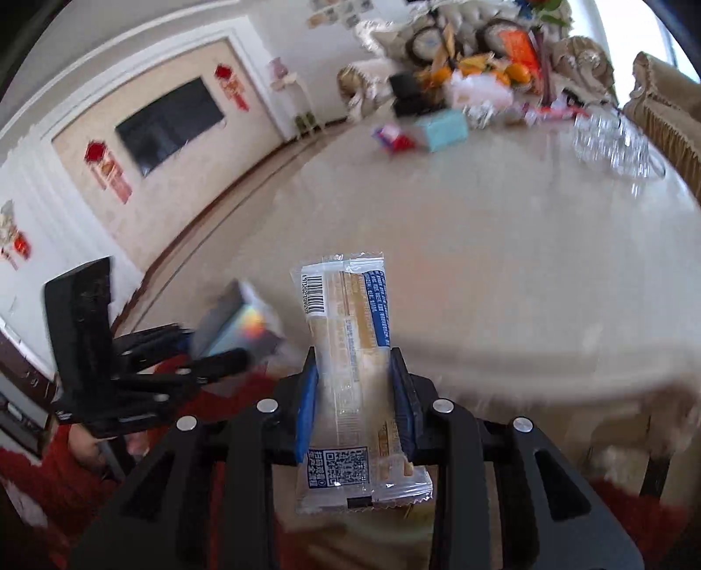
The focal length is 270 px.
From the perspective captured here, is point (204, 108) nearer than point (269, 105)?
Yes

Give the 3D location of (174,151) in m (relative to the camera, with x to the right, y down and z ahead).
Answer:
(-1.935, -1.454, 2.140)

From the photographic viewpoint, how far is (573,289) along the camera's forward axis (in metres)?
0.146

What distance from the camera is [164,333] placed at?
7.48 inches

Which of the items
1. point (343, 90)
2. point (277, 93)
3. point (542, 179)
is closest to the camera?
point (542, 179)

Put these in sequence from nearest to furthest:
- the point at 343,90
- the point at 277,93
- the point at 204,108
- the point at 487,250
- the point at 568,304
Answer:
1. the point at 568,304
2. the point at 487,250
3. the point at 343,90
4. the point at 204,108
5. the point at 277,93

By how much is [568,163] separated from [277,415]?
0.396m

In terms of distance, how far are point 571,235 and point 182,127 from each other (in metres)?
3.306

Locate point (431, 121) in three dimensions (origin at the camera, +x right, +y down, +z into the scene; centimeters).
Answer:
(11.9, -25.6, 34.8)

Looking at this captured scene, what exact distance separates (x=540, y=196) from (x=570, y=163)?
0.366 ft

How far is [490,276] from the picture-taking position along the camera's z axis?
18.6cm

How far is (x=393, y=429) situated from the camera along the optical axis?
9.5cm

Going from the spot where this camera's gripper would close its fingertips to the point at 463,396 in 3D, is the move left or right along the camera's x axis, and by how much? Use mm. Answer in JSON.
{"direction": "right", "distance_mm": 66}

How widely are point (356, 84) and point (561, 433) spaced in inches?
71.45

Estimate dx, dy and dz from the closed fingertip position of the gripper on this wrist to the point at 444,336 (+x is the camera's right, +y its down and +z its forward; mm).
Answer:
(59, -4, 41)

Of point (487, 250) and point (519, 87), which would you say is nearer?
point (487, 250)

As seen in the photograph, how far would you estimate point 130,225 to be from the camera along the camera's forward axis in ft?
6.540

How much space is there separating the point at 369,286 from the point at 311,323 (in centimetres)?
3.4

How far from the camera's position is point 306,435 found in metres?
0.072

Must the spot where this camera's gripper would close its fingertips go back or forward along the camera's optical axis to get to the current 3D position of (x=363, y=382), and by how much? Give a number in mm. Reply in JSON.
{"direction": "back", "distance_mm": 25}

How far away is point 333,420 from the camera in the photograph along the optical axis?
95 millimetres

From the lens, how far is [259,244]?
1.215ft

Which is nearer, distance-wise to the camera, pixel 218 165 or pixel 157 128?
pixel 157 128

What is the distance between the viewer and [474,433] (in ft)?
0.200

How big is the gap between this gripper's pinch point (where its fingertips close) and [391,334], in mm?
64

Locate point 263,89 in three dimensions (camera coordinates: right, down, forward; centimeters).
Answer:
(-119.4, -260.0, 269.0)

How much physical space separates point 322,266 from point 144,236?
9.884 feet
